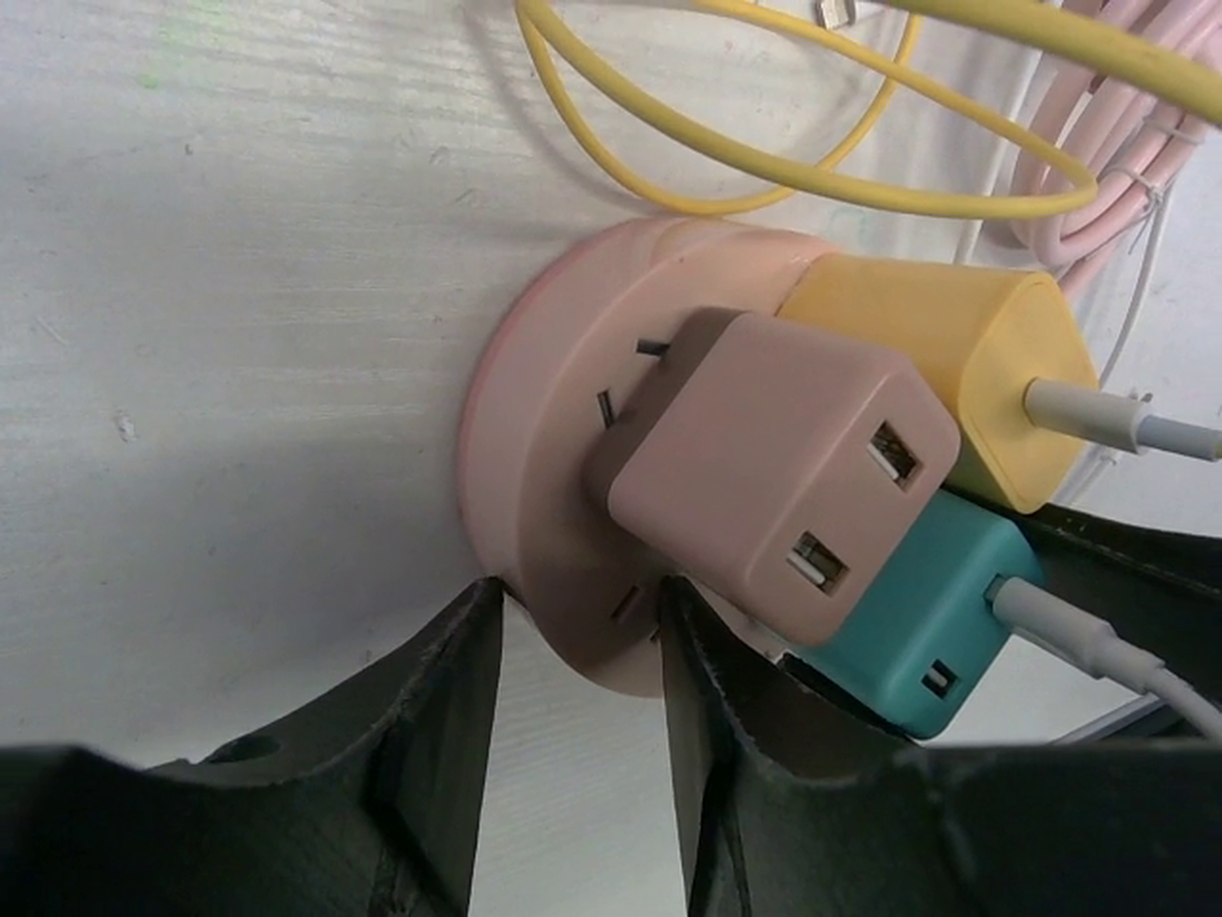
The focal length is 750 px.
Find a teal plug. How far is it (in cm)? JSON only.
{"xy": [919, 640], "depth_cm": 12.2}
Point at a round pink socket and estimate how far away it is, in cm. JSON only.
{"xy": [562, 358], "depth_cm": 12.6}
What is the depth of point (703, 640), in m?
0.106
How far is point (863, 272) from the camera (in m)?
0.133
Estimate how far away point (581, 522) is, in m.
0.135
